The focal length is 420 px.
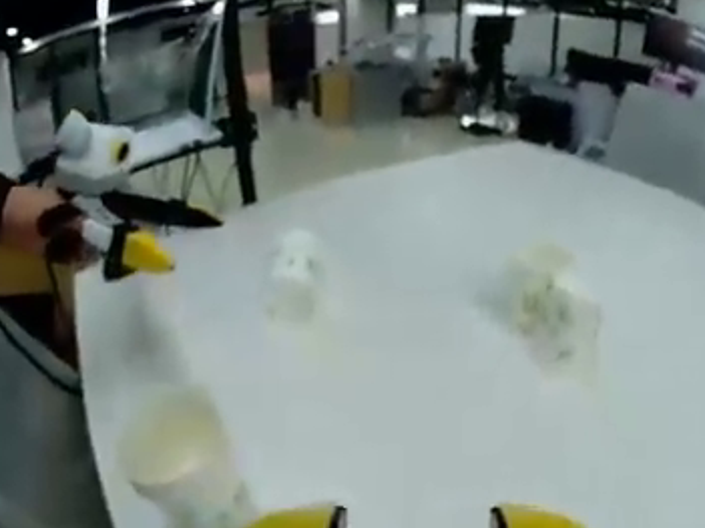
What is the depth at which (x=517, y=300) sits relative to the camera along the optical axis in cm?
40.1

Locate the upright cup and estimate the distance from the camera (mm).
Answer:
(183, 458), 194 mm

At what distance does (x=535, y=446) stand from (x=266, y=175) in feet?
12.274

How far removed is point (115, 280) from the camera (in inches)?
23.16

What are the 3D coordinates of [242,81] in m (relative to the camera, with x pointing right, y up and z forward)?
(-0.240, 0.387, 0.821)

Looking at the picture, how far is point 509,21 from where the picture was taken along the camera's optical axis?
3.954 metres

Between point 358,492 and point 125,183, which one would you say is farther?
point 125,183

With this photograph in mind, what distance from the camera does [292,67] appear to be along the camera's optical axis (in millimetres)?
6163

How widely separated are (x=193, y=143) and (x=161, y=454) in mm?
598

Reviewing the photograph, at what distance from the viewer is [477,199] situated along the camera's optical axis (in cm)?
74.9

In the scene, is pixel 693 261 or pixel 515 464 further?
pixel 693 261

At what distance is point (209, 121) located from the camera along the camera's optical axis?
0.703 metres

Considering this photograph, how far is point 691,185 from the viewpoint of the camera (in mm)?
796

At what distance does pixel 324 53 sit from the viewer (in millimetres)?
6066

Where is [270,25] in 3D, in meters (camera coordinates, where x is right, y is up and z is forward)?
(-1.390, 3.765, 5.857)

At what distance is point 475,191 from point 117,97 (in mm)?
6647

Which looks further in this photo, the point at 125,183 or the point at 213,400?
the point at 125,183

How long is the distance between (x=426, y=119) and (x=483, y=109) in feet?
2.611
